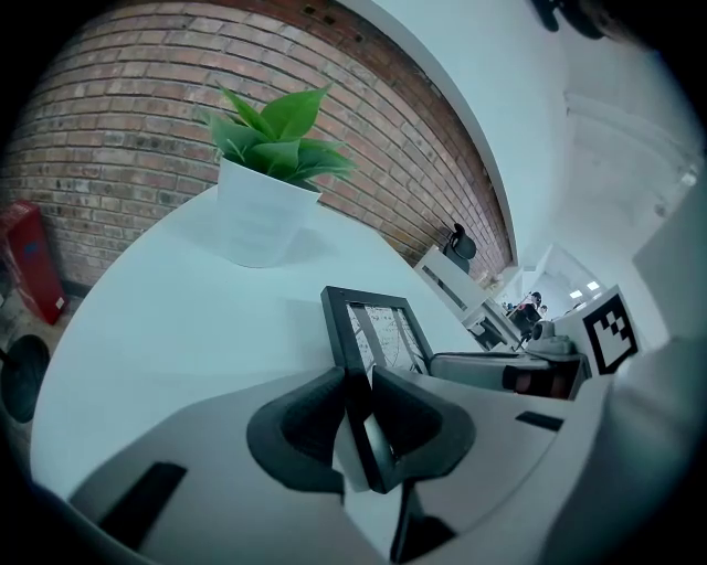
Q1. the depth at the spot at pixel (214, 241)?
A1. 166 mm.

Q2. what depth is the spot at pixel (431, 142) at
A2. 582 mm.

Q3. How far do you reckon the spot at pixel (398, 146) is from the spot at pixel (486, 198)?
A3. 847 mm.

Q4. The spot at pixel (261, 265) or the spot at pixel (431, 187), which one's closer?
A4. The spot at pixel (261, 265).

